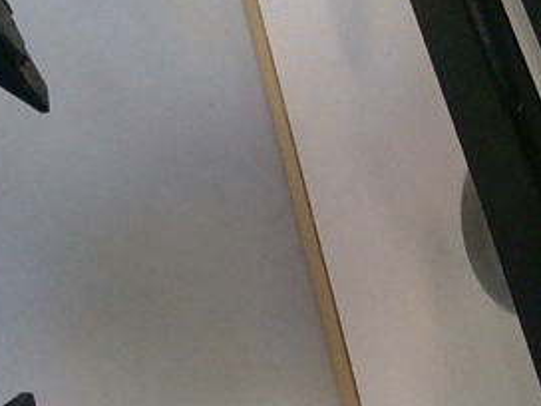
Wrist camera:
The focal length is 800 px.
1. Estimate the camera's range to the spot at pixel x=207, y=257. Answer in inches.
Approximately 10.5 in
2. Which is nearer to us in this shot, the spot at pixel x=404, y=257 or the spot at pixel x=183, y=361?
The spot at pixel x=404, y=257
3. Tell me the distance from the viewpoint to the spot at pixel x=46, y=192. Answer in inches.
Approximately 10.3 in
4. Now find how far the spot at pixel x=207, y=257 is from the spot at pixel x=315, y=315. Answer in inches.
Approximately 1.6 in
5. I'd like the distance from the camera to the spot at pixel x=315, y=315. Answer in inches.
Approximately 10.5 in
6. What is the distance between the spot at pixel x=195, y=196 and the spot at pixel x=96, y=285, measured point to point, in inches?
Approximately 1.8 in
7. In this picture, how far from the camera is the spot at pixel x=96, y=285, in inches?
Approximately 9.9 in
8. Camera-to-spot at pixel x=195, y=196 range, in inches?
Approximately 10.8 in
